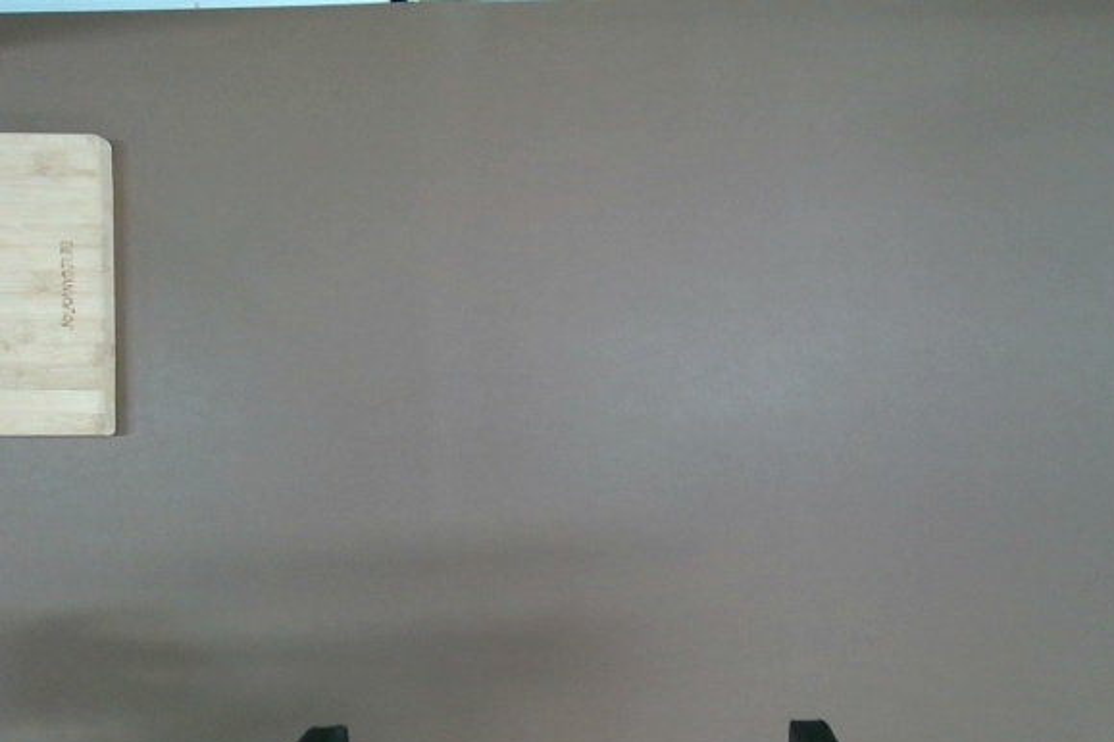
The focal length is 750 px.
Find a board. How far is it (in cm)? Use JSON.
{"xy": [58, 260], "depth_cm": 59.2}
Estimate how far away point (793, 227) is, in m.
0.60
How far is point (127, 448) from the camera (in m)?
0.61
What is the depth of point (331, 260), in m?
0.60
